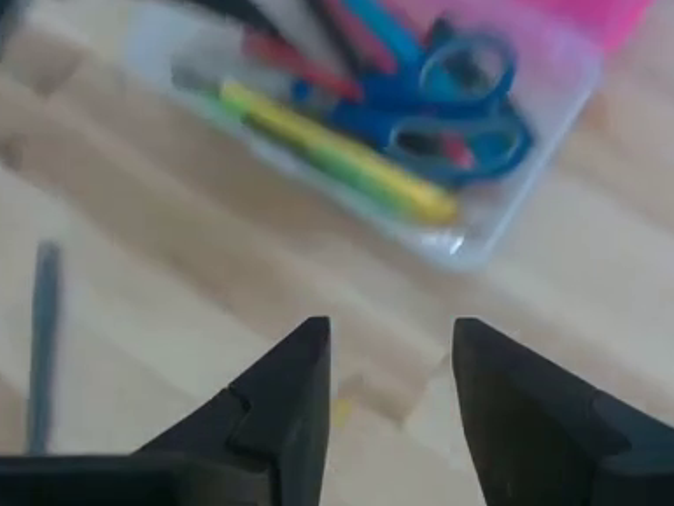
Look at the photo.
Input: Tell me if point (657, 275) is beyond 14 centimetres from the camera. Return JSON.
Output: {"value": true}
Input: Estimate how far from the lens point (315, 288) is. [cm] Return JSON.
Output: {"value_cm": 29.1}
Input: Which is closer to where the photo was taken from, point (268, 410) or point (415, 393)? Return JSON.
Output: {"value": "point (268, 410)"}
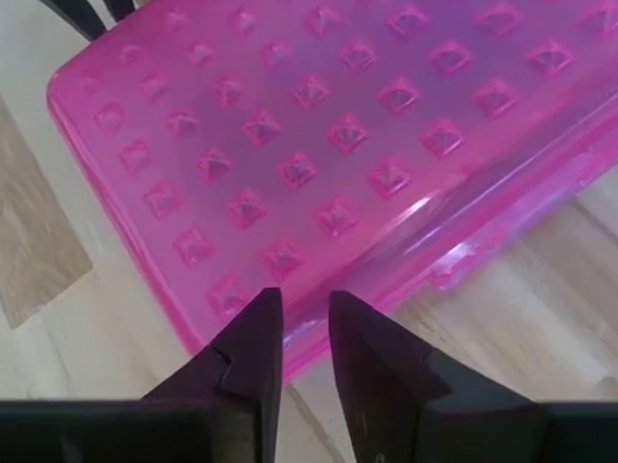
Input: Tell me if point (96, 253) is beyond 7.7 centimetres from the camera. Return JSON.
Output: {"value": true}
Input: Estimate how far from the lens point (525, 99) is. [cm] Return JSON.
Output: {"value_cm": 11.4}
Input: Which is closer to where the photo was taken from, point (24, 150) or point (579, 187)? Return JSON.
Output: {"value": "point (579, 187)"}
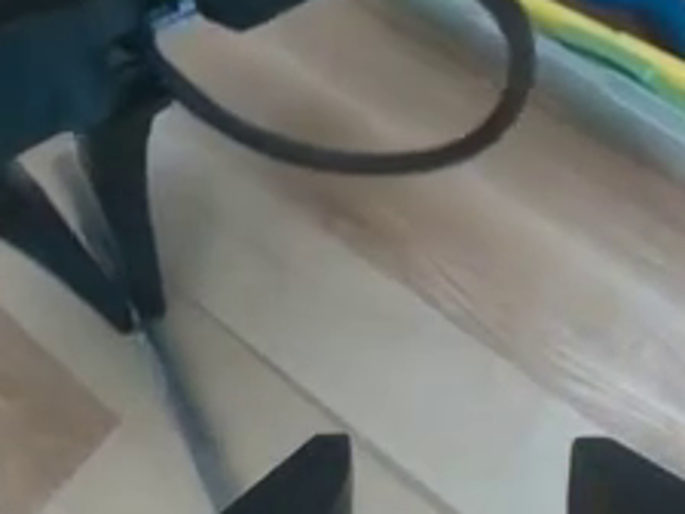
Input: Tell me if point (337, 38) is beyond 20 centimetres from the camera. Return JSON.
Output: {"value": true}
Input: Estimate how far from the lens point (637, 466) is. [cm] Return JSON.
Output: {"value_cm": 9.6}
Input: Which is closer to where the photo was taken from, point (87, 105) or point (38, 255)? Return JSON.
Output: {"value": "point (87, 105)"}
